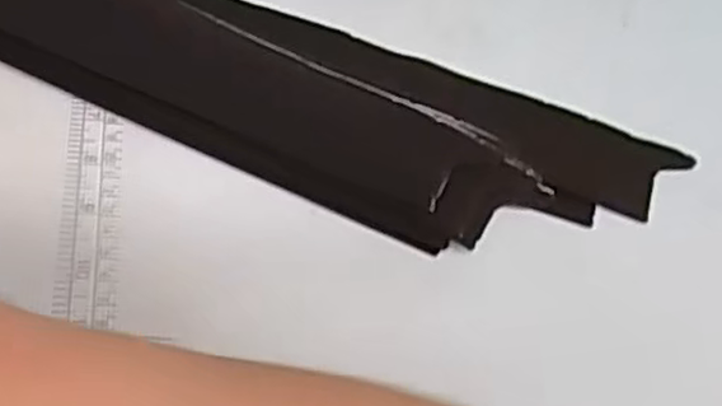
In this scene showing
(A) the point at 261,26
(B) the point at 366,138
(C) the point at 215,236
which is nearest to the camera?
(C) the point at 215,236

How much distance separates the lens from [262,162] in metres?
0.349

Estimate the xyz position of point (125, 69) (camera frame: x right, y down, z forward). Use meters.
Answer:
(-0.100, -0.057, 0.354)

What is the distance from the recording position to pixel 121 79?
0.353 meters

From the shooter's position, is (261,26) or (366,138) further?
(261,26)

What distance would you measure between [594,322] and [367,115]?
0.122 m

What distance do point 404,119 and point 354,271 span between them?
8.0 centimetres

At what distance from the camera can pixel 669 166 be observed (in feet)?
1.332

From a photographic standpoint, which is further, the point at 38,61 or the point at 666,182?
the point at 666,182

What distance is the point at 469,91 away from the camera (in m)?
0.399

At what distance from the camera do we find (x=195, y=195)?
33.4 cm

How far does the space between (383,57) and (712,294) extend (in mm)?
171

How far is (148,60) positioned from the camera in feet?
1.181

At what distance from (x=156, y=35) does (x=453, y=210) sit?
0.150 m

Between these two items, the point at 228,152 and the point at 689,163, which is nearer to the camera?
the point at 228,152

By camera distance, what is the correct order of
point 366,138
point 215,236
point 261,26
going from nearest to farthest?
1. point 215,236
2. point 366,138
3. point 261,26

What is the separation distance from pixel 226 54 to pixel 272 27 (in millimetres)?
34

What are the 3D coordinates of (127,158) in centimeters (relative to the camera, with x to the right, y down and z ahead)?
(-9.5, -1.8, 34.0)

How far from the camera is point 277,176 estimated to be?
0.349 m

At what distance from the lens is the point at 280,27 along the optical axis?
401mm

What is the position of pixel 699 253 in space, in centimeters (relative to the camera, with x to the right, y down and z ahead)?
(14.0, 2.1, 39.0)

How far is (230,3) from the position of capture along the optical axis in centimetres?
41.3

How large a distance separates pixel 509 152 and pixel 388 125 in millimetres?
53
